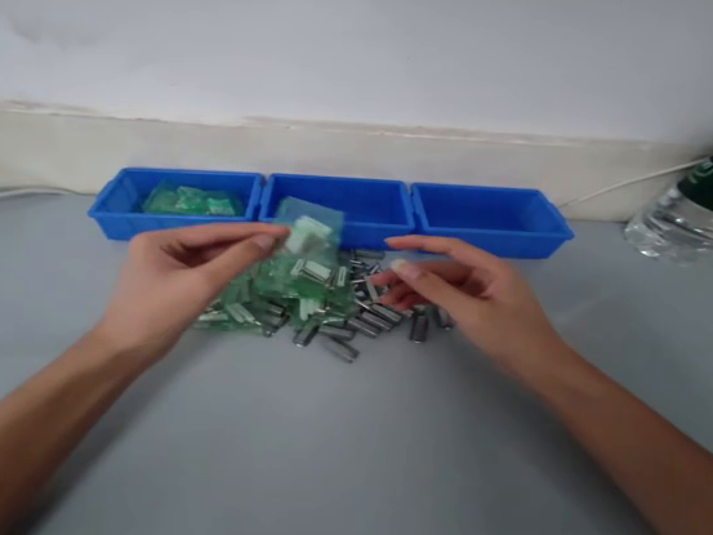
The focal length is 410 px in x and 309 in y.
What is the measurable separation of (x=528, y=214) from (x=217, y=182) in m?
0.339

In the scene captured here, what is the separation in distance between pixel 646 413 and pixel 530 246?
0.206 m

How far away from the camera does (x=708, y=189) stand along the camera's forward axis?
1.264 ft

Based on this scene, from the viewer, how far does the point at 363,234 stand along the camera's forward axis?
402mm

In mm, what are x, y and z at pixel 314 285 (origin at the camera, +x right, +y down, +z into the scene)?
(-36, 18, 342)

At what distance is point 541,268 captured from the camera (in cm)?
50.2

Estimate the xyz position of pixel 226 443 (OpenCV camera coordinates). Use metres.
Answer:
(-0.085, 0.148, 0.281)

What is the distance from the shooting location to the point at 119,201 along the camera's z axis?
0.386 meters

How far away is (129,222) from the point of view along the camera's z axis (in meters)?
0.360

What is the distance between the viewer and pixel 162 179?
40.3 centimetres

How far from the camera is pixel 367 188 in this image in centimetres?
43.2

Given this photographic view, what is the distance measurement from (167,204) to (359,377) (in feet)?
0.904

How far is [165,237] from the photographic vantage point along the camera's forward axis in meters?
0.243

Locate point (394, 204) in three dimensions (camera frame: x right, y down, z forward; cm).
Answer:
(4.1, -9.1, 43.2)

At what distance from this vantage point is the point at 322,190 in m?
0.427
